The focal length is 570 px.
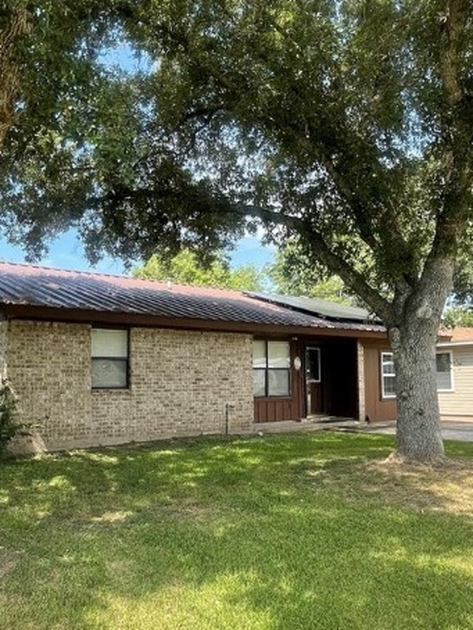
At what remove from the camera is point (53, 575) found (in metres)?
4.23

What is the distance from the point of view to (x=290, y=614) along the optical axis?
146 inches

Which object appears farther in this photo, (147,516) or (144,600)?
(147,516)

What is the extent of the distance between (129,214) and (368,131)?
4.08 meters

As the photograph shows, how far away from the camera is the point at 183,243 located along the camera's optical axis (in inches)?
417

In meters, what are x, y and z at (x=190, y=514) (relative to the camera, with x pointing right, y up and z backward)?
(-0.51, -2.20, -6.18)

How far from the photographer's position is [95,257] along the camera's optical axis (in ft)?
34.4

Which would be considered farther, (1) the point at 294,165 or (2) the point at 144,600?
(1) the point at 294,165

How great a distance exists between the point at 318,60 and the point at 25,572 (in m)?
6.87

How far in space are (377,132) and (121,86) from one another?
11.9 ft

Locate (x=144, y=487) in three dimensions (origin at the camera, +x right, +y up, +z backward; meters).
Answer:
(-1.22, -2.30, -7.41)

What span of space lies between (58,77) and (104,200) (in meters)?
4.34

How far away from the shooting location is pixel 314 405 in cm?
1656

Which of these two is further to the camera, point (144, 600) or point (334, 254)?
point (334, 254)

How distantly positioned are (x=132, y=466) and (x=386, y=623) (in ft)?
19.1

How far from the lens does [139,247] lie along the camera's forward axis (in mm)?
10396

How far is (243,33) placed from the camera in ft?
26.3

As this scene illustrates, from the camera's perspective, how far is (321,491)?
7.26m

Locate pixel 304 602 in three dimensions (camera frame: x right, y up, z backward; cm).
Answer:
(46, -198, -389)

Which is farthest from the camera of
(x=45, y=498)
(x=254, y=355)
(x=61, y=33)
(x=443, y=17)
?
(x=254, y=355)

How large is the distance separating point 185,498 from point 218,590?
284cm

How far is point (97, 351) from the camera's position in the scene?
1106 centimetres

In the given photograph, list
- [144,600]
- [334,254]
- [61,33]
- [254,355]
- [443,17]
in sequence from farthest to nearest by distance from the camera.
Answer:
[254,355]
[334,254]
[443,17]
[61,33]
[144,600]
